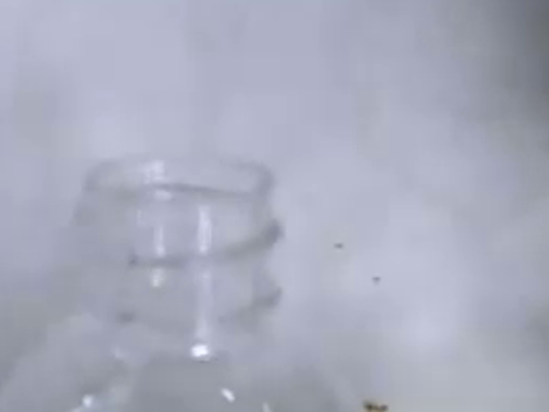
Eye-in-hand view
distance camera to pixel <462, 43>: 5.1 inches
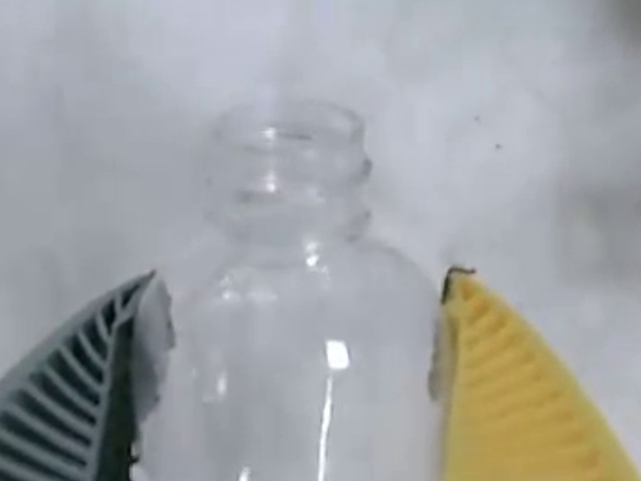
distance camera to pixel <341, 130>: 6.3 inches
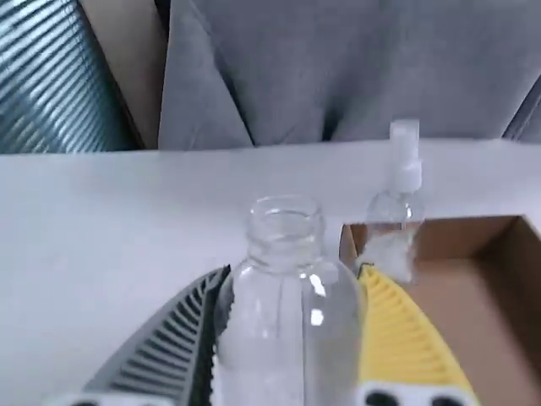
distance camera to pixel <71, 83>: 33.4 inches
